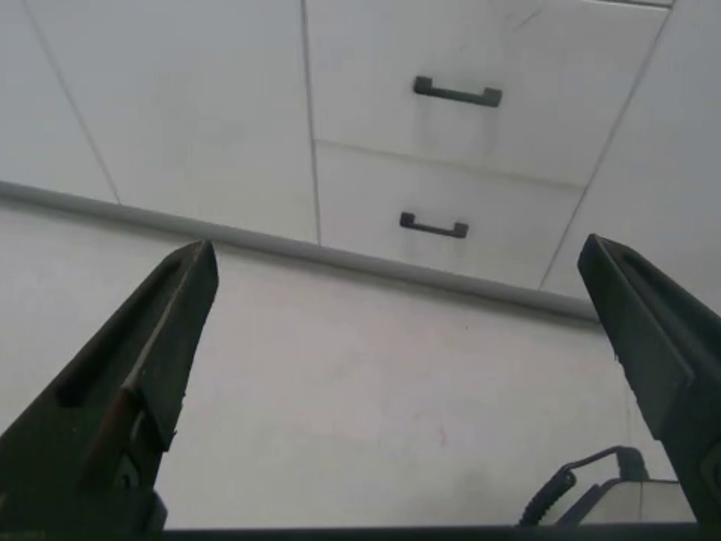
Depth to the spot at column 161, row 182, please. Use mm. 839 millimeters
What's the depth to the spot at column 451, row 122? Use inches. 24.8 inches
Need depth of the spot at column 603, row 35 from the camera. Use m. 0.518 meters
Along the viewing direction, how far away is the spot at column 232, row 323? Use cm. 87.0 centimeters
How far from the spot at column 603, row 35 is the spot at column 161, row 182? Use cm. 68.5 centimeters
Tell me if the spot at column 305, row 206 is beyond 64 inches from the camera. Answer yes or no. No
